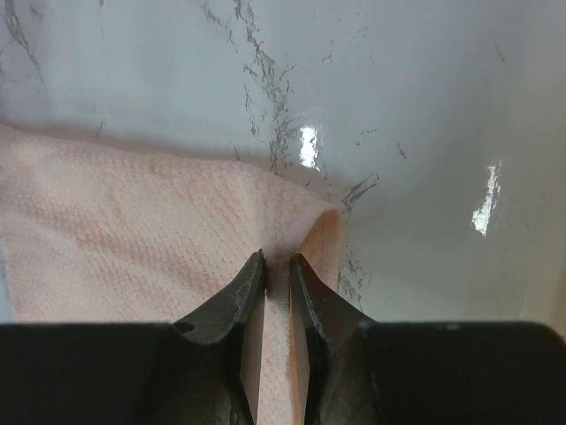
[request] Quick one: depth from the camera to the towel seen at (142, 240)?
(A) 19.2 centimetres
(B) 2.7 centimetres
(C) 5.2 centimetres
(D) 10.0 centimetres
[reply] A
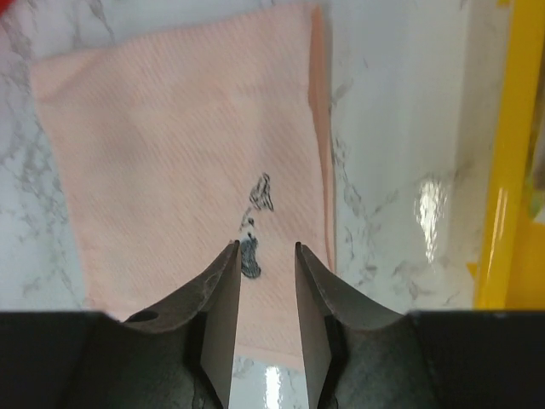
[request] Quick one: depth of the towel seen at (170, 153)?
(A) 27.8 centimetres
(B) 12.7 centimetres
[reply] A
